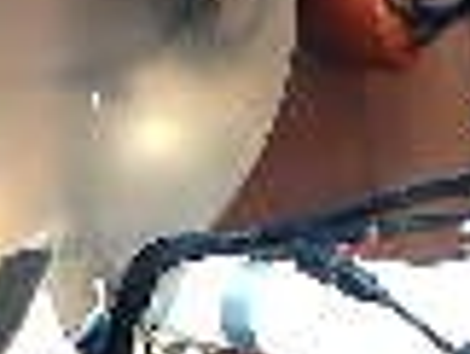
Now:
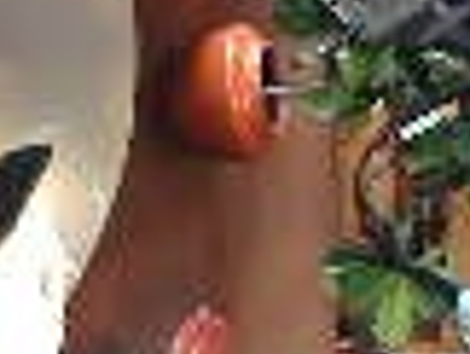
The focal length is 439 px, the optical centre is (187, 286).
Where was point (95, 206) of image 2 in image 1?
[270, 80]
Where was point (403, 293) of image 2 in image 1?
out of view
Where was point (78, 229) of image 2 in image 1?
[255, 102]
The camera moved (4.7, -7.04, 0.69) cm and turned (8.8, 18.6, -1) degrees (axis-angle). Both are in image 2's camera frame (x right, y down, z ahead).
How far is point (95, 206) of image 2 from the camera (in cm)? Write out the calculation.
Match in image 1: (270, 80)
Lens distortion: too large to triangulate
Depth by eye ≈ 53.7 cm
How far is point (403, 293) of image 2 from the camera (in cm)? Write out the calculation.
Match in image 1: out of view, so can't triangulate
Depth by eye ≈ 198.2 cm
